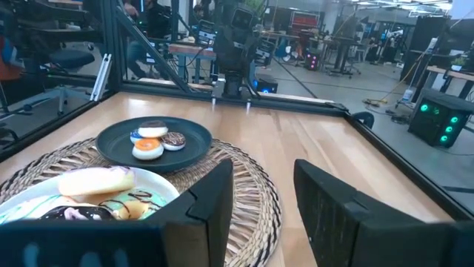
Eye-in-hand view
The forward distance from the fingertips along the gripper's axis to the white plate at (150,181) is 0.187 meters.
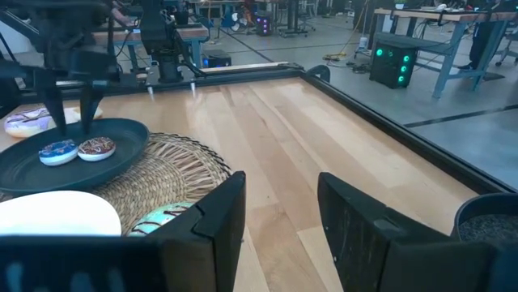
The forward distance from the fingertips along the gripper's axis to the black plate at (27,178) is 0.207 meters.
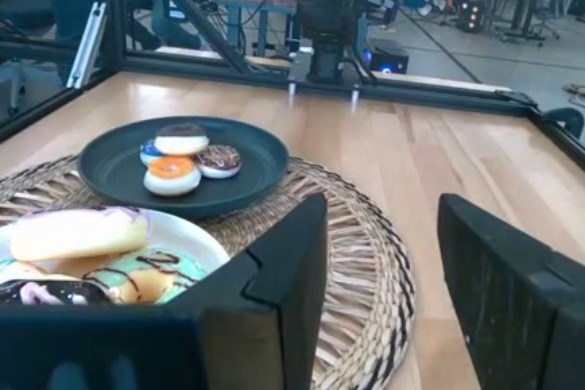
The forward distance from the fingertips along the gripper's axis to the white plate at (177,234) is 0.190 meters.
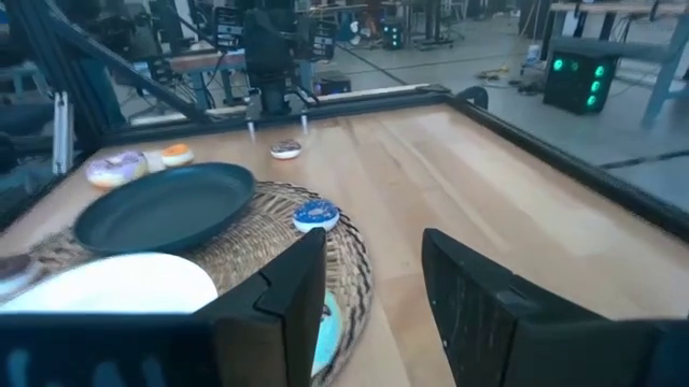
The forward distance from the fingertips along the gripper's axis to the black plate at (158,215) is 0.280 meters.
